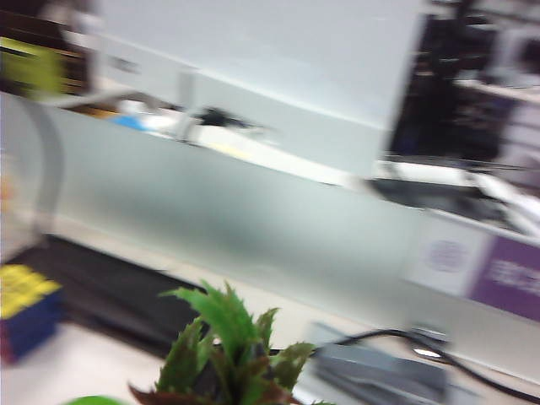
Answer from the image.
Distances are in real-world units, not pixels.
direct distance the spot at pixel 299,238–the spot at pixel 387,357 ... 15.4 centimetres.
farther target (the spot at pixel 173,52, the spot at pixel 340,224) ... The spot at pixel 173,52.
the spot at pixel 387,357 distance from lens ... 36.9 centimetres.
